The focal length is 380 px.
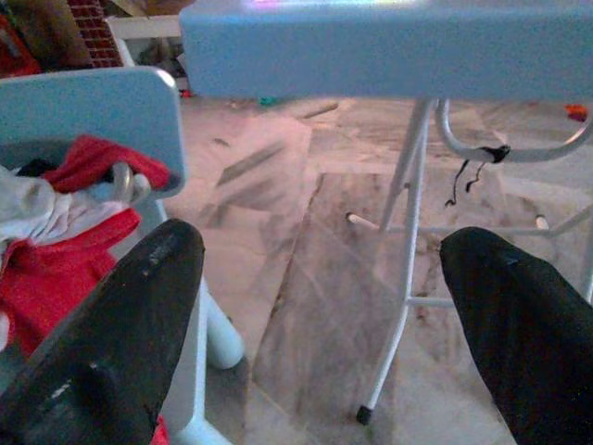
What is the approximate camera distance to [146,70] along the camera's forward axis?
0.445 metres

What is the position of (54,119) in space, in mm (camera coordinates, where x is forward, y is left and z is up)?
(458, 296, 119)

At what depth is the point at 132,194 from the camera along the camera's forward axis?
0.387 meters

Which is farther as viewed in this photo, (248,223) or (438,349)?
(248,223)

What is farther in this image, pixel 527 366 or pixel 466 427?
pixel 466 427

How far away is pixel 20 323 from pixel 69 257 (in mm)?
51

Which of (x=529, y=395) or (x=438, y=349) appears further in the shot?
(x=438, y=349)

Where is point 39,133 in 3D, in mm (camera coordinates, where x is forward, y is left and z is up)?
(464, 317, 102)

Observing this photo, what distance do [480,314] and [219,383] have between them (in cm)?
83.2

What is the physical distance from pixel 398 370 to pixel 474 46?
0.770 m

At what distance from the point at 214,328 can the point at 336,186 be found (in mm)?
715

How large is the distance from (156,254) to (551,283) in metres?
0.076

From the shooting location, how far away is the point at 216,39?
6.72 inches

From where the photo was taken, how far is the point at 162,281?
0.074 meters

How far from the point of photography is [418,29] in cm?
15.4

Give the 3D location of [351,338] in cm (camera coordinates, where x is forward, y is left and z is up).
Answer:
(86.4, -12.7, -28.0)

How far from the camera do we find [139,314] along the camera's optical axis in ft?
0.211

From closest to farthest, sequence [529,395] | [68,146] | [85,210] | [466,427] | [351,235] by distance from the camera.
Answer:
[529,395]
[85,210]
[68,146]
[466,427]
[351,235]

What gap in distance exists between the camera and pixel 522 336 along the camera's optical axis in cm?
6.9

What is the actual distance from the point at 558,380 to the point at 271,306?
912 mm

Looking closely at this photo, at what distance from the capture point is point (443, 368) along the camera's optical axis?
79.6cm

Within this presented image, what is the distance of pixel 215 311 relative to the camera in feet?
2.392

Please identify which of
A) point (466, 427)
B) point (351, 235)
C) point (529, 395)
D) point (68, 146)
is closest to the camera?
point (529, 395)
